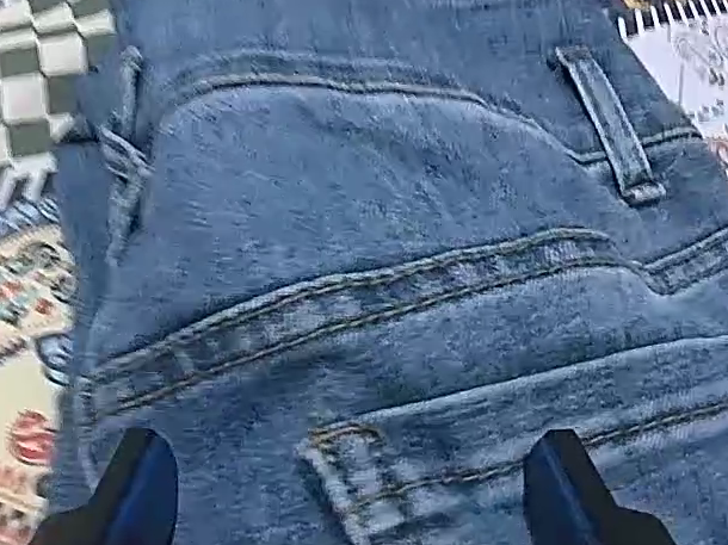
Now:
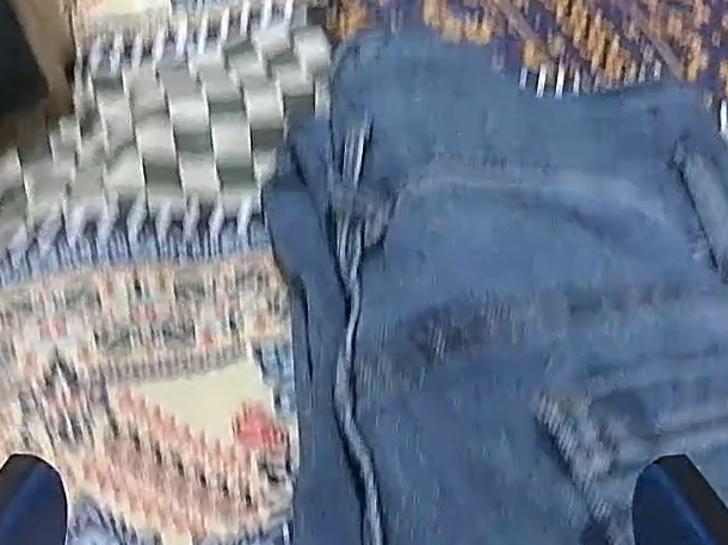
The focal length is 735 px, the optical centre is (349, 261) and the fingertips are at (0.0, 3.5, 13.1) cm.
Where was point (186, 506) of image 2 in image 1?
out of view
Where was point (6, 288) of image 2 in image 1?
out of view
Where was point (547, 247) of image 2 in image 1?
[369, 189]
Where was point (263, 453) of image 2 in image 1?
[42, 470]
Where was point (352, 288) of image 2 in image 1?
[102, 258]
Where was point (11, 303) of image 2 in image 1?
out of view
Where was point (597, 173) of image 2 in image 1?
[448, 82]
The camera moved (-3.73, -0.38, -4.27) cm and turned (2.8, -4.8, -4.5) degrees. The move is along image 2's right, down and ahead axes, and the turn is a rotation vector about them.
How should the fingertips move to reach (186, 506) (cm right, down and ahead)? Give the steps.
Match in image 1: out of view, so can't triangulate
Depth: about 18.0 cm
Right of the camera: about -4.2 cm
Down from the camera: about 6.4 cm
From the fingertips = (right, down, depth) - fingertips = (-4.2, 6.4, 18.0) - (0.0, 3.5, 13.1) = (-4.2, 2.9, 4.9) cm
If I closed now, would that point be between the fingertips? no
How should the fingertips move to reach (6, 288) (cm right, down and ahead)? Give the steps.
Match in image 1: out of view, so can't triangulate
Depth: about 20.7 cm
Right of the camera: about -10.5 cm
Down from the camera: about 0.8 cm
From the fingertips = (right, down, depth) - fingertips = (-10.5, 0.8, 20.7) - (0.0, 3.5, 13.1) = (-10.5, -2.7, 7.6) cm
If I closed now, would that point be between the fingertips? no
